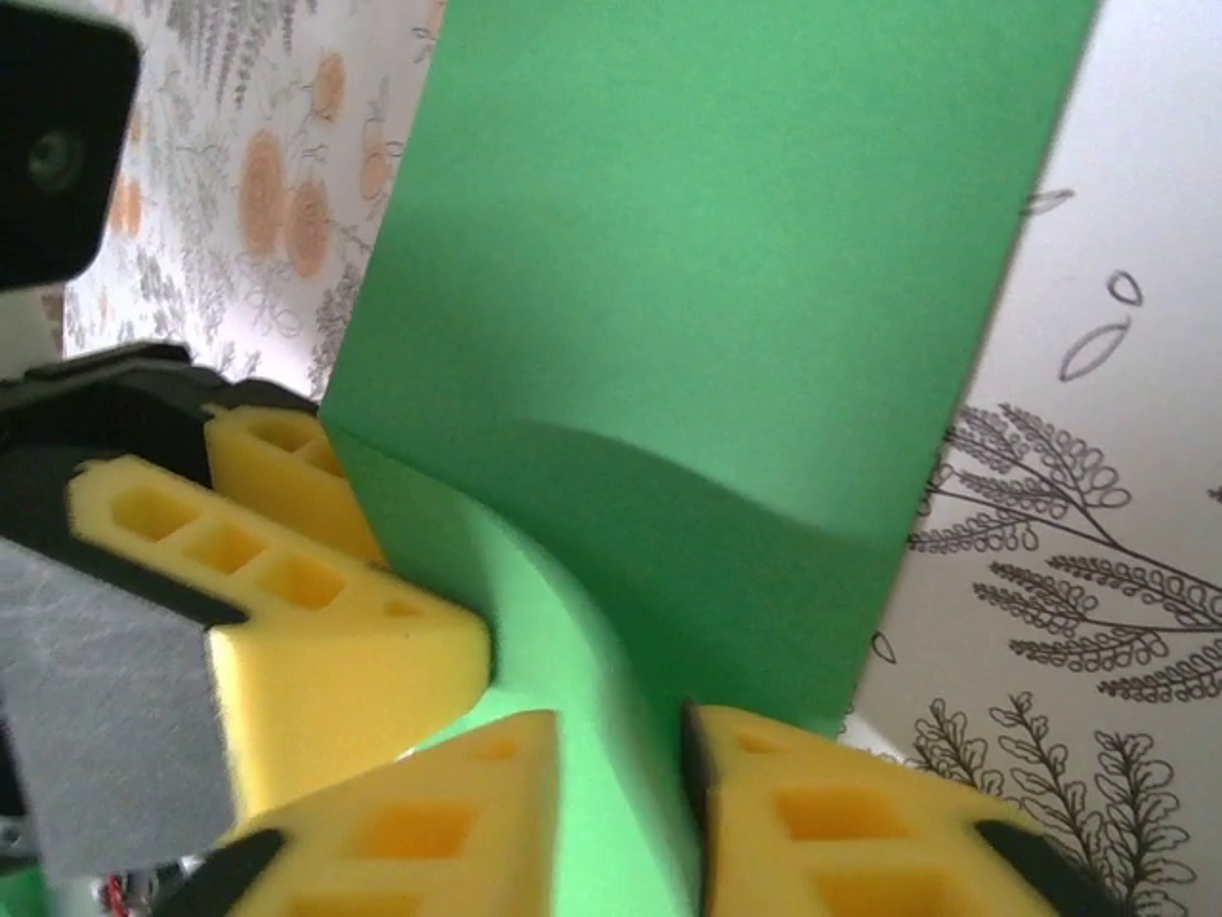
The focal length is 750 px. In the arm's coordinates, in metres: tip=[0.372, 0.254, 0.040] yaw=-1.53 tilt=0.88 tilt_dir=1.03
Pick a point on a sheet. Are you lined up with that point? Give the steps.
Sheet: at (726, 287)
Where the gripper would land if lowered vertically: (626, 742)
Offset right in the picture ~ -0.001 m
Offset up in the picture ~ 0.060 m
Picture right, in the arm's axes = (cos(yaw), sin(yaw)) = (cos(-1.53), sin(-1.53)) = (0.041, -0.999)
Picture up, in the arm's axes = (-sin(yaw), cos(yaw)) = (0.999, 0.041)
Move = offset right * picture right + offset up * picture up = -0.001 * (0.041, -0.999) + 0.060 * (0.999, 0.041) = (0.060, 0.003) m
Target = tip + move = (0.372, 0.254) + (0.060, 0.003) = (0.432, 0.257) m
Distance to move = sqrt(0.060**2 + 0.003**2) = 0.060 m
Lined up (within 0.02 m)? 0.060 >= 0.02, so no
